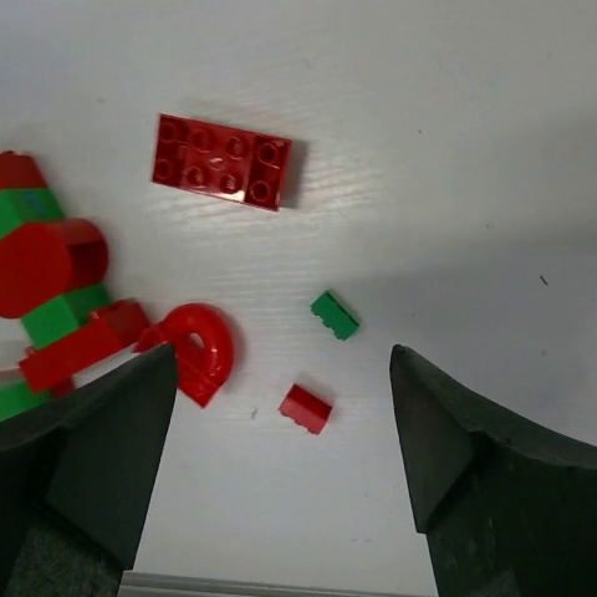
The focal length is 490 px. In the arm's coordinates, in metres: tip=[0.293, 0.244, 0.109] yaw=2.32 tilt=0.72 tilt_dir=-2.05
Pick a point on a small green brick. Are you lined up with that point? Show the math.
Small green brick: pixel (336, 315)
Where the gripper would land if it went straight down: (341, 300)
Error right in the image ~ -0.002 m
Error up in the image ~ -0.006 m
Image right, in the arm's axes = (cos(yaw), sin(yaw)) = (cos(2.32), sin(2.32)) = (-0.681, 0.732)
Image up, in the arm's axes = (-sin(yaw), cos(yaw)) = (-0.732, -0.681)
Move = error right * image right + error up * image up = -0.002 * (-0.681, 0.732) + (-0.006) * (-0.732, -0.681) = (0.006, 0.003) m
New position = tip + move = (0.293, 0.244) + (0.006, 0.003) = (0.299, 0.247) m
Length of the move = sqrt(0.006**2 + 0.003**2) = 0.007 m
Lined up (within 0.02 m)? 0.007 < 0.02, so yes
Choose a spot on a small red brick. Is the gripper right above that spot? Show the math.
Small red brick: pixel (302, 409)
Where the gripper would land if it went straight down: (341, 300)
Error right in the image ~ -0.016 m
Error up in the image ~ -0.054 m
Image right, in the arm's axes = (cos(yaw), sin(yaw)) = (cos(2.32), sin(2.32)) = (-0.681, 0.732)
Image up, in the arm's axes = (-sin(yaw), cos(yaw)) = (-0.732, -0.681)
Move = error right * image right + error up * image up = -0.016 * (-0.681, 0.732) + (-0.054) * (-0.732, -0.681) = (0.050, 0.025) m
New position = tip + move = (0.293, 0.244) + (0.050, 0.025) = (0.343, 0.269) m
Length of the move = sqrt(0.050**2 + 0.025**2) = 0.056 m
Lined up (within 0.02 m)? 0.056 >= 0.02, so no
